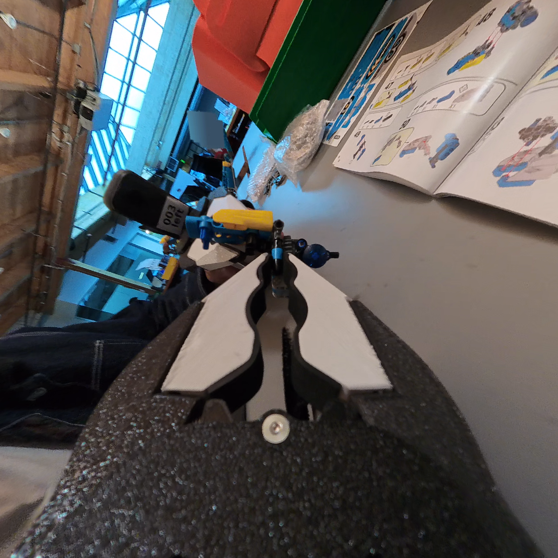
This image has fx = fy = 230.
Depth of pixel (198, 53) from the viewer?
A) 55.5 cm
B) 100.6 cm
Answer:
A)
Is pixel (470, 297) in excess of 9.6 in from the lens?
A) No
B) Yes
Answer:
A)
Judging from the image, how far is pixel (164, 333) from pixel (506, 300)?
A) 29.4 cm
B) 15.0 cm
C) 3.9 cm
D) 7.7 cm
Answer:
B)
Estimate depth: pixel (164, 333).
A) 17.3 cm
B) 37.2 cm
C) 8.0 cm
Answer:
C)
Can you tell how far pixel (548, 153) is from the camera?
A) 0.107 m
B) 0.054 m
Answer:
A)
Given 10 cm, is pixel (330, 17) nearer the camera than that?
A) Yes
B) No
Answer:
B)
